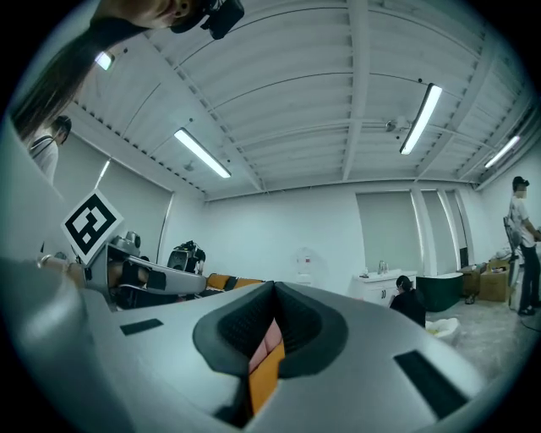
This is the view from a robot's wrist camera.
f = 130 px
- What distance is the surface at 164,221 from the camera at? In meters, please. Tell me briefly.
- About 2.85 metres.
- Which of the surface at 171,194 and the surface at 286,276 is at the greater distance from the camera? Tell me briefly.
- The surface at 171,194.
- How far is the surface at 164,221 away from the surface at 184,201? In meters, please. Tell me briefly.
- Roughly 0.78 metres in a straight line.
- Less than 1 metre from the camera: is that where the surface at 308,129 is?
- No
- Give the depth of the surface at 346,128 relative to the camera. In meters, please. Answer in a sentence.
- Its depth is about 1.70 metres.
